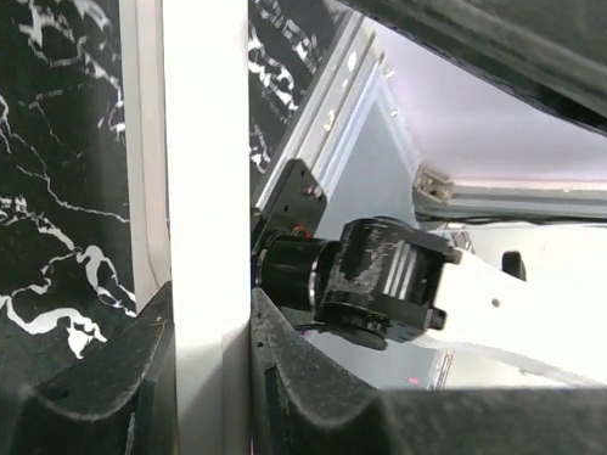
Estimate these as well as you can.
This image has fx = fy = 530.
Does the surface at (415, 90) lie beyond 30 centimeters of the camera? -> Yes
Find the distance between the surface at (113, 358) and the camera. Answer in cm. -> Around 8.5 centimeters.
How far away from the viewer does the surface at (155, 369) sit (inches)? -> I'd say 3.2 inches.
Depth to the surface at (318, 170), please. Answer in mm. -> Depth: 523 millimeters.
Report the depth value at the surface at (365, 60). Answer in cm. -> It's about 58.2 centimeters away.
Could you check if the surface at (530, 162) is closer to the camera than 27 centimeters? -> No
